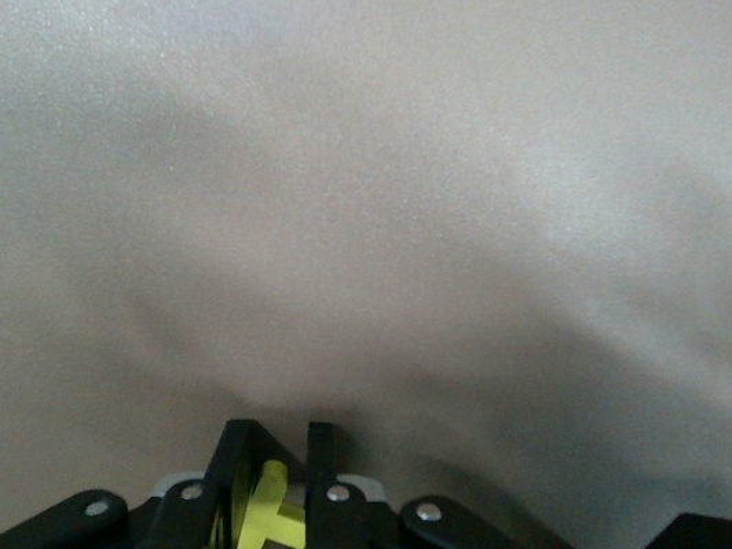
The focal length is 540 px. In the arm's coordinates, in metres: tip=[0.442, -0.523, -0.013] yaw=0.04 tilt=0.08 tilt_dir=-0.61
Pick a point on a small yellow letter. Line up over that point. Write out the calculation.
Small yellow letter: at (263, 518)
Going straight down, the gripper lands at: (279, 470)
Error right in the picture ≈ -0.004 m
Error up in the picture ≈ -0.001 m
Picture right, in the arm's axes = (cos(yaw), sin(yaw)) = (cos(0.04), sin(0.04)) = (0.999, 0.040)
Picture up, in the arm's axes = (-sin(yaw), cos(yaw)) = (-0.040, 0.999)
Move = error right × picture right + error up × picture up = -0.004 × (0.999, 0.040) + (-0.001) × (-0.040, 0.999) = (-0.004, -0.001) m
Goal = tip + move = (0.442, -0.523) + (-0.004, -0.001) = (0.438, -0.524) m
Length of the move = √((-0.004)² + (-0.001)²) = 0.004 m
Lined up before the move (within 0.02 m)? 0.004 < 0.02, so yes
